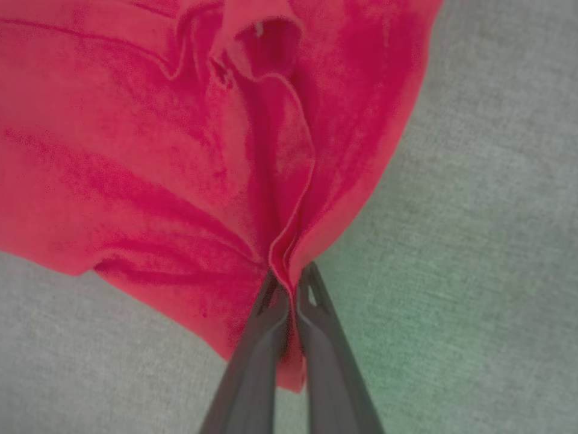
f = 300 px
**What's the distance to the surface at (39, 335) from the camera position?**
132 mm

**What's the camera depth reading for the surface at (197, 75)?**
99 mm

**How much is the distance from the surface at (499, 413) to the surface at (39, 335)?**
199 mm

**Distance, the surface at (197, 75) to the surface at (165, 17)?**
22 mm

**Of the surface at (400, 70) and the surface at (499, 413), which has the smaller depth?**
the surface at (400, 70)

